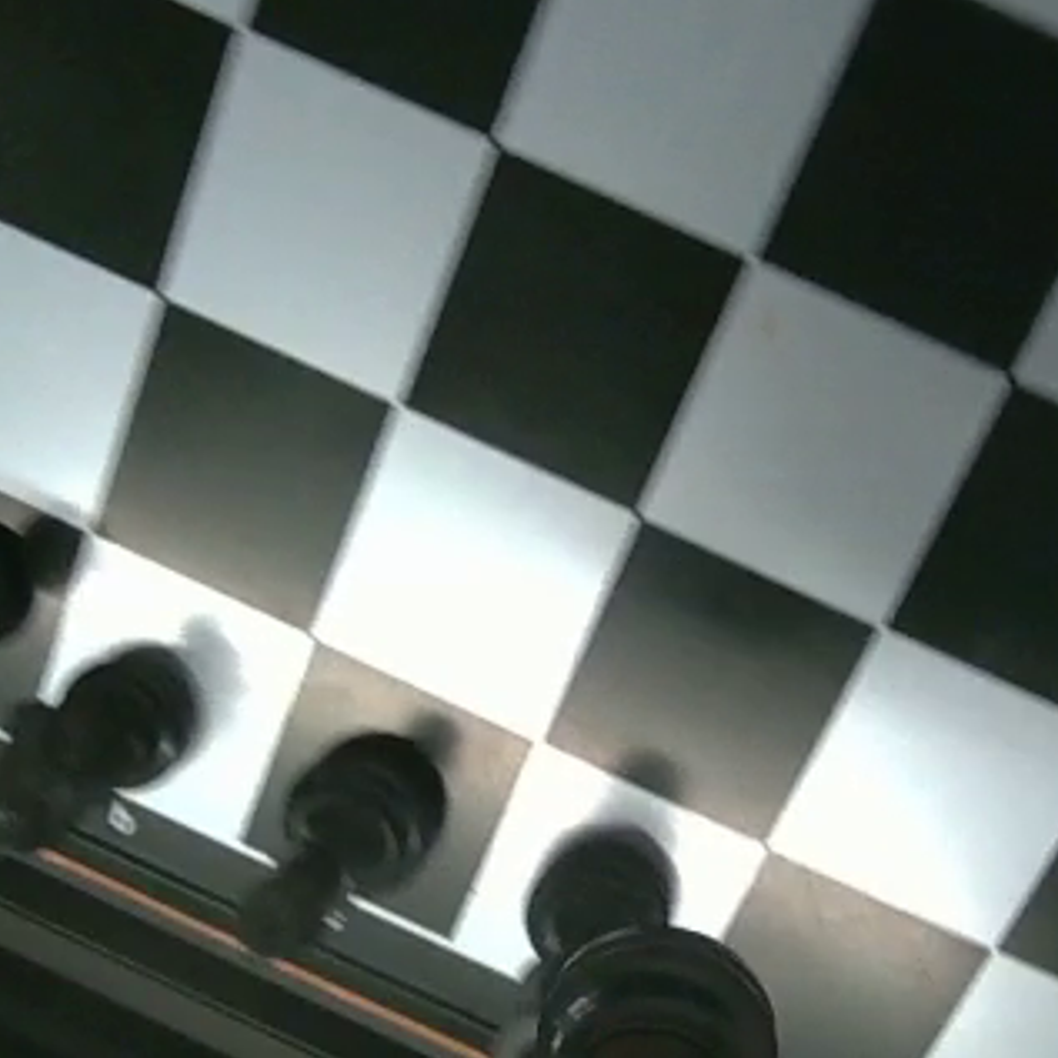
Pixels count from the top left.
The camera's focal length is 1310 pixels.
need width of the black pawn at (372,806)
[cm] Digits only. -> 1.7
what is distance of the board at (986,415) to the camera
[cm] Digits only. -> 14.6
